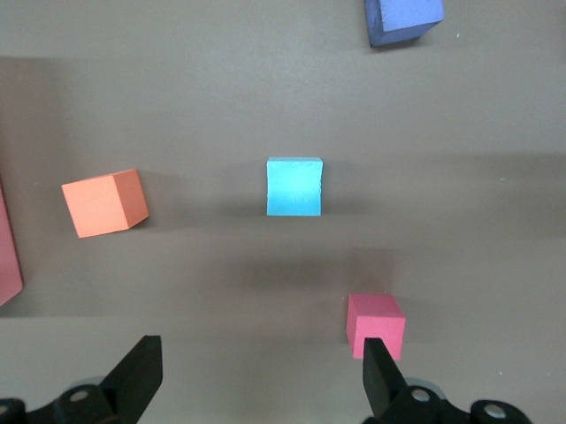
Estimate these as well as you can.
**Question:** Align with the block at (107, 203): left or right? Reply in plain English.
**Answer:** Horizontally, the block at (107, 203) is offset from the gripper to the left.

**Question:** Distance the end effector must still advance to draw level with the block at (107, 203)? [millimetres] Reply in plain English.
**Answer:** In the pointing direction, the distance still to close between the jaws and the block at (107, 203) is 214 millimeters.

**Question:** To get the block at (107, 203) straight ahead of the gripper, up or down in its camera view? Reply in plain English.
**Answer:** To aim directly at the block at (107, 203), the end effector must shift, in its own camera frame, up.

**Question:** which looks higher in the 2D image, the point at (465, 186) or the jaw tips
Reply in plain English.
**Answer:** The point at (465, 186) is higher in the 2D image.

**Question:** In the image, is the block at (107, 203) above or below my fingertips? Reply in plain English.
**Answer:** In the image, the block at (107, 203) is above the fingertips.

